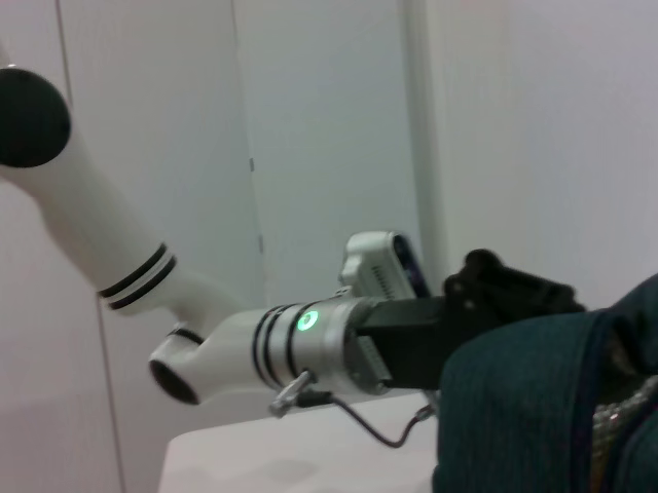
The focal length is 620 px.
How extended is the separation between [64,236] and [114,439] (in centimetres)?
123.3

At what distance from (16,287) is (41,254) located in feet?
0.314

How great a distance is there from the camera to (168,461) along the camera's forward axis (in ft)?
2.051

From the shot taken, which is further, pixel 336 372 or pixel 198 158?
pixel 198 158

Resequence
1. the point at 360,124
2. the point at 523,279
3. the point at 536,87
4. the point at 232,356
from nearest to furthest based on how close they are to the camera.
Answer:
1. the point at 523,279
2. the point at 232,356
3. the point at 536,87
4. the point at 360,124

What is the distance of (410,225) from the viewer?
146.7 cm

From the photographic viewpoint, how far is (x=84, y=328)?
1.487 metres

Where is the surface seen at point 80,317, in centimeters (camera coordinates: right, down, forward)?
(-60.3, 16.4, 148.5)

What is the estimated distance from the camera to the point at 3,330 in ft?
4.830

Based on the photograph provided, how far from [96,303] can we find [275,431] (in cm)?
95.0

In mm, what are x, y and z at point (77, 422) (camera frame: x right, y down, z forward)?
(-615, 415, 1497)

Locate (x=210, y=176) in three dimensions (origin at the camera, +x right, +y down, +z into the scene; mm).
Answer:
(-298, -173, 1478)

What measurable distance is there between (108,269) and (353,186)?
105.9 cm

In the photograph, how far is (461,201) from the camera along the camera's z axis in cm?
127.8

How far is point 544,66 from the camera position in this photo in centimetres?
90.1

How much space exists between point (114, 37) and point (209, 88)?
0.798 ft

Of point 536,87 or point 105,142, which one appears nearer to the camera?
point 536,87

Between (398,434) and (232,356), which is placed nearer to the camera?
(232,356)

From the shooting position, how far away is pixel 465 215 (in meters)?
1.260

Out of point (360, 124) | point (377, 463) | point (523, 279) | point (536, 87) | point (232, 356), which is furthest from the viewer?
point (360, 124)

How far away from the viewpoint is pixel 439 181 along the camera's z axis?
4.558ft

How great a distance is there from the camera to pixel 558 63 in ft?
2.831

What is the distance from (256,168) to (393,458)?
995 millimetres
